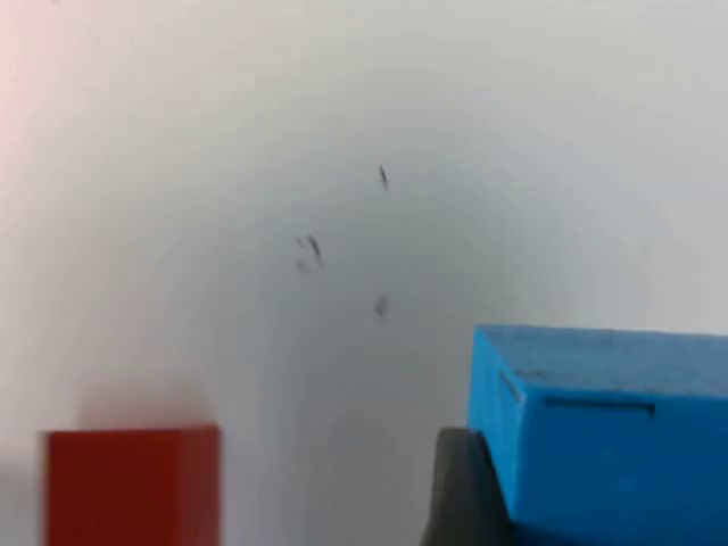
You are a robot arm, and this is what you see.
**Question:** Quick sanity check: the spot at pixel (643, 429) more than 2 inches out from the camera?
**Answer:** yes

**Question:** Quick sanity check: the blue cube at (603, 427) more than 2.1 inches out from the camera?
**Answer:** yes

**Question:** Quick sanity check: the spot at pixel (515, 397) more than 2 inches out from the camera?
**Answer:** yes

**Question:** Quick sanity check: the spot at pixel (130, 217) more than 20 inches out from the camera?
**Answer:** no

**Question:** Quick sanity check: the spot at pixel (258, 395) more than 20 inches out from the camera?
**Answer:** no

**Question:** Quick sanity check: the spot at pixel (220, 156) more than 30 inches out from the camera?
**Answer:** no

